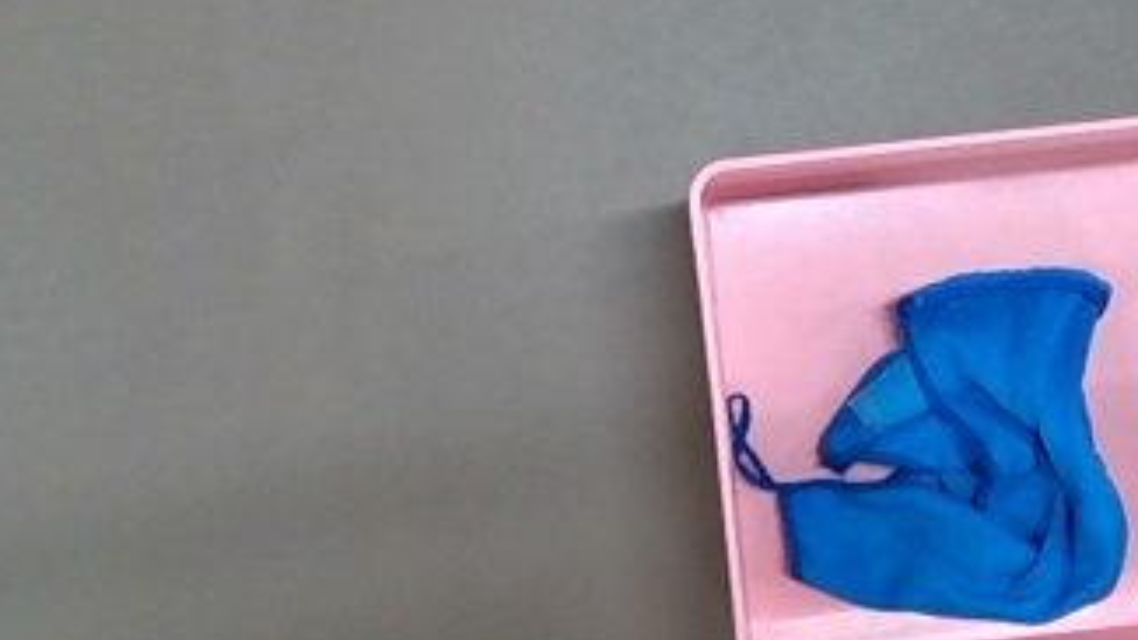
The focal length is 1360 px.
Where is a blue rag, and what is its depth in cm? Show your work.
Location: (996, 515)
Edge pixels: (914, 291), (938, 612)
Span in the image = √((938 − 914)² + (612 − 291)²) = 322 px
Actual span ≈ 14.5 cm
Distance = focal length × actual span / span in the image = 1360 × 14.5 / 322 = 61.2 cm
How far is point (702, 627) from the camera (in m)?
0.639
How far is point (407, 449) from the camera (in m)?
0.628
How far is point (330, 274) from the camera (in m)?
0.617
